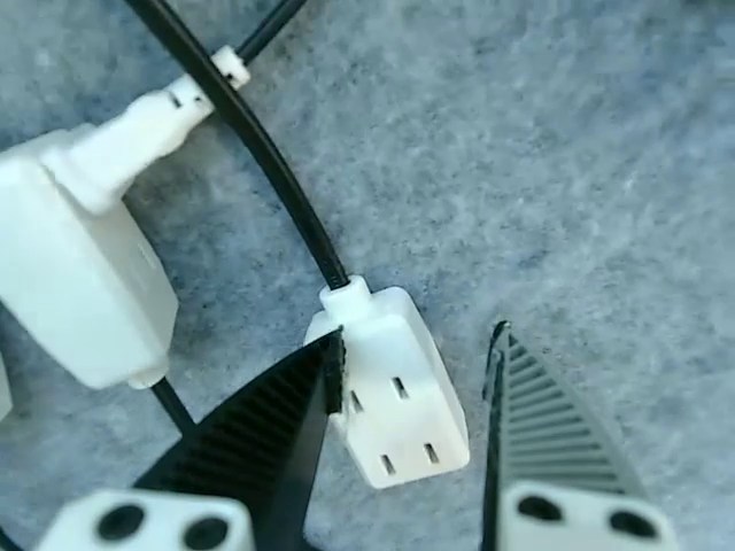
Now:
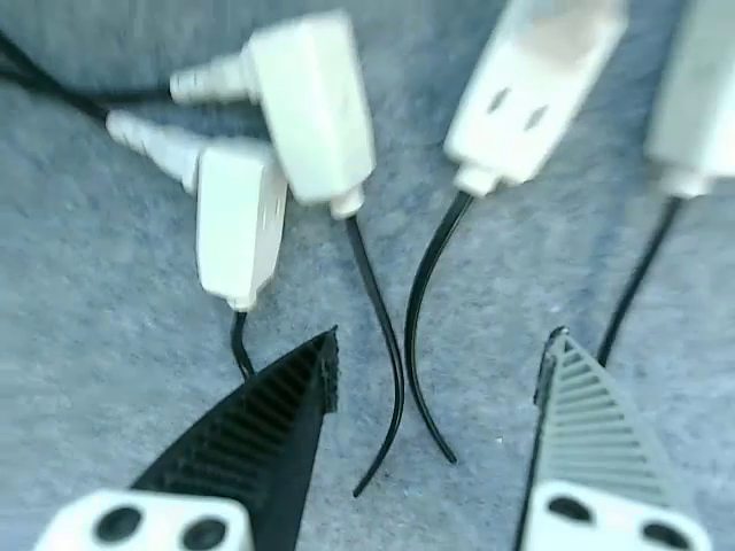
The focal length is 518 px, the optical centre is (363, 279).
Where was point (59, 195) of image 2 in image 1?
out of view
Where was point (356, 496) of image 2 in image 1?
out of view
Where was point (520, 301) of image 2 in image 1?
hidden
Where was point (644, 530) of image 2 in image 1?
on the gripper
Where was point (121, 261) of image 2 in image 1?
out of view
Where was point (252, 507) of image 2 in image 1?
on the gripper
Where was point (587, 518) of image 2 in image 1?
on the gripper
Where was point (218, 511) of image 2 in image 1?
on the gripper
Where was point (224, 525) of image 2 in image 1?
on the gripper
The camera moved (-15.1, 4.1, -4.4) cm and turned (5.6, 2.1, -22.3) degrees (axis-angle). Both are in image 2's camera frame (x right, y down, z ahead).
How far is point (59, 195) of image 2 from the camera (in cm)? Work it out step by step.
Same point in image 1: out of view, so can't triangulate
Depth ≈ 20.8 cm
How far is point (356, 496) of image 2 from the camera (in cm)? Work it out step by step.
Same point in image 1: out of view, so can't triangulate
Depth ≈ 23.7 cm
